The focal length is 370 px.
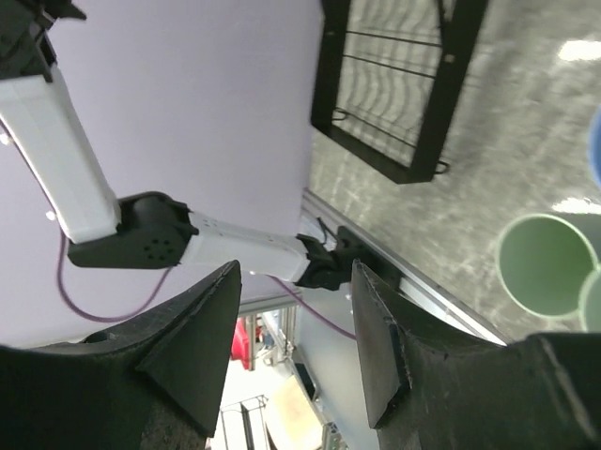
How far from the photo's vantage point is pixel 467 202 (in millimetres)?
458

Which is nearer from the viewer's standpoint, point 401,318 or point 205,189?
point 401,318

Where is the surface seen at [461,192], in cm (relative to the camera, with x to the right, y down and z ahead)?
(19.5, -3.9, 46.4)

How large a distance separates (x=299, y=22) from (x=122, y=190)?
498mm

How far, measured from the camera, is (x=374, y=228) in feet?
2.15

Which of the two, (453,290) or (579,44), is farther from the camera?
(453,290)

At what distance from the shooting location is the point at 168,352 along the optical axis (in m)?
0.07

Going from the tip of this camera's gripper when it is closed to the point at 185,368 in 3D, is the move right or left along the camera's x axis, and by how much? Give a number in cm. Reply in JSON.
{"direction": "left", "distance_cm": 2.3}

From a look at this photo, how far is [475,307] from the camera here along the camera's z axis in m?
0.46

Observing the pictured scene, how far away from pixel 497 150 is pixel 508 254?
0.530ft

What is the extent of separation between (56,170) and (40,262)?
18.78 inches

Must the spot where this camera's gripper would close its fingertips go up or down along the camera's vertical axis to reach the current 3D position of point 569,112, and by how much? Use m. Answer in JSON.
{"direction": "up", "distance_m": 0.121}

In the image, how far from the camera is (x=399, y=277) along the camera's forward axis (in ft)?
1.96

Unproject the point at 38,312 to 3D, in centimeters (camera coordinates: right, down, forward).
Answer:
(-56.4, 18.8, 76.2)

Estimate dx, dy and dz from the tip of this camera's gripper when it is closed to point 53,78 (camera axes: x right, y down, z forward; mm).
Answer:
(-225, -150, 181)

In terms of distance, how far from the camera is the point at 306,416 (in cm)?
134.6

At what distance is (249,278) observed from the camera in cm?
95.0

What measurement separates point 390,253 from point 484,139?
0.25 metres

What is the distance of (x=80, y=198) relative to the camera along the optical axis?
0.39 meters

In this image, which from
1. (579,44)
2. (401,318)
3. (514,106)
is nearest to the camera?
(401,318)

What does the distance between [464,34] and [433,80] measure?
0.168ft

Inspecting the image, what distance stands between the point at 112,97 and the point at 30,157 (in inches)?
14.94

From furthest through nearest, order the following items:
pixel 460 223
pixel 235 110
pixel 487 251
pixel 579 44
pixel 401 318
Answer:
1. pixel 235 110
2. pixel 460 223
3. pixel 487 251
4. pixel 579 44
5. pixel 401 318

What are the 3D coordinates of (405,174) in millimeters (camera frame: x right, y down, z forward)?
(124, -61, 466)

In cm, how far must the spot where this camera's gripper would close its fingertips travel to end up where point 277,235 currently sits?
43.9

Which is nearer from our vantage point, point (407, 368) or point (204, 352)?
point (407, 368)

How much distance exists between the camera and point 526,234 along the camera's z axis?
0.959 ft
